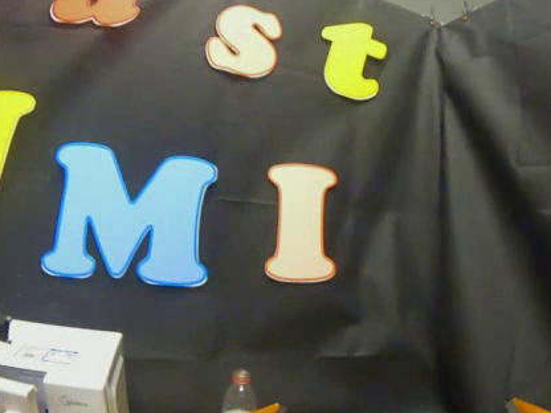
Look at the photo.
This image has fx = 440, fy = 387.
**distance camera the spot at pixel (460, 412)**
Around 0.789m

**What's the z-distance of the spot at pixel (141, 344) from the camera?**
Around 0.797m

**which is deeper the spot at pixel (370, 253) or the spot at pixel (44, 346)**
The spot at pixel (370, 253)

**Please estimate how far the spot at pixel (211, 261) lies from the spot at pixel (141, 344).**
Around 0.247m

**How far is it from the spot at pixel (44, 346) over to the spot at pixel (370, 253)?**
Around 0.740m

**Would you say the spot at pixel (97, 196) sits under 2m away from the camera? Return a boolean.**
True

**Are the camera and the spot at pixel (211, 261) less than 2m apart? Return a boolean.**
True

**The spot at pixel (325, 262) — depth?**
Around 0.943m

